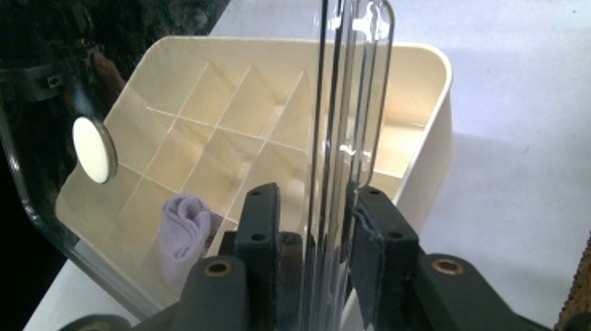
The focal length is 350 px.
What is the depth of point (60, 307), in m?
0.377
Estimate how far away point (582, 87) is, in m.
0.211
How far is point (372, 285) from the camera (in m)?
0.079
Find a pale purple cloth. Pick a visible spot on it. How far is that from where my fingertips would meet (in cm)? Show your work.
Where the fingertips would meet: pixel (310, 211), depth ≈ 11.2 cm
Pale purple cloth: pixel (189, 224), depth ≈ 23.8 cm
Ahead = object depth - fingertip depth = 23.8 - 11.2 = 12.6 cm
Right of the fingertips ≈ -7.2 cm
Down from the fingertips ≈ 1.6 cm
Total distance = sqrt(ahead^2 + right^2 + down^2) = sqrt(12.6^2 + (-7.2)^2 + 1.6^2) = 14.6 cm
